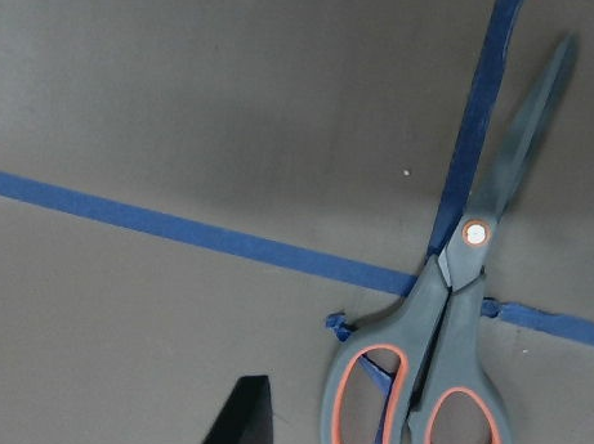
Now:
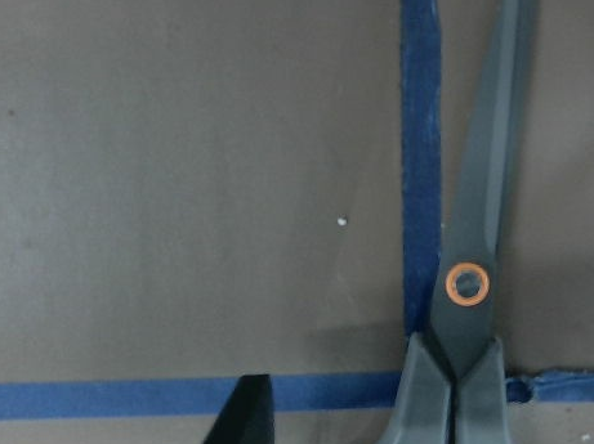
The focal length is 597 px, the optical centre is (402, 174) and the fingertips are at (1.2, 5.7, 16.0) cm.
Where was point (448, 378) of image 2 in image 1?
[447, 289]
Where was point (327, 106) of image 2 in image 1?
[415, 94]
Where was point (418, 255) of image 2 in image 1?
[449, 206]
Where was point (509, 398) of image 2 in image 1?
[482, 312]
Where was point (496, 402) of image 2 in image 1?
[473, 313]
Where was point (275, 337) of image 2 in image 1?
[342, 231]
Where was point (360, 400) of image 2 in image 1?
[386, 287]
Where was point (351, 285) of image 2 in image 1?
[400, 213]
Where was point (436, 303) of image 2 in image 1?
[452, 240]
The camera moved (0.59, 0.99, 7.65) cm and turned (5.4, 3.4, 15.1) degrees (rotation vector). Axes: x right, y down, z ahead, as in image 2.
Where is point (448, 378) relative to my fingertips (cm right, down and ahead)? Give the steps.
In image 1: (447, 289)
Lens distortion: small
With the camera's turn undone = (447, 289) rotated by (-5.4, -3.4, -15.1) degrees = (449, 336)
Parallax in y = 336 − 378 = -42 px
Pixels from centre = 336 − 174 = 162 px
Depth = (focal length × move down − pixels from centre × move ahead) ÷ parallax = (597 × 0.99 − 162 × 7.65) ÷ (-42) = (591.03 − 1239.3) ÷ (-42) = -648.27 ÷ (-42) = 15.4 cm
Right of the camera = (x − centre x) × depth ÷ focal length = (448 − 402) × 15.4 ÷ 597 = 1.2 cm
Down from the camera = (y − centre y) × depth ÷ focal length = (378 − 174) × 15.4 ÷ 597 = 5.3 cm
Offset = (right, down, depth) − fingertips = (1.2, 5.3, 15.4) − (1.2, 5.7, 16.0) = (0.0, -0.4, -0.6) cm
If I closed now, would that point be between the fingertips? yes
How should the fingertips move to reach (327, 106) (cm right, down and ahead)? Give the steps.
In image 1: (415, 94)
Lens distortion: small
With the camera's turn undone = (415, 94) rotated by (-5.4, -3.4, -15.1) degrees = (366, 154)
Parallax in y = 154 − 106 = 48 px
Pixels from centre = 154 − 174 = -20 px
Depth = (focal length × move down − pixels from centre × move ahead) ÷ parallax = (597 × 0.99 − (-20) × 7.65) ÷ 48 = (591.03 − (-153)) ÷ 48 = 744.03 ÷ 48 = 15.5 cm
Right of the camera = (x − centre x) × depth ÷ focal length = (327 − 402) × 15.5 ÷ 597 = -1.9 cm
Down from the camera = (y − centre y) × depth ÷ focal length = (106 − 174) × 15.5 ÷ 597 = -1.8 cm
Offset = (right, down, depth) − fingertips = (-1.9, -1.8, 15.5) − (1.2, 5.7, 16.0) = (-3.1, -7.5, -0.5) cm
If I closed now, would that point be between the fingertips? no
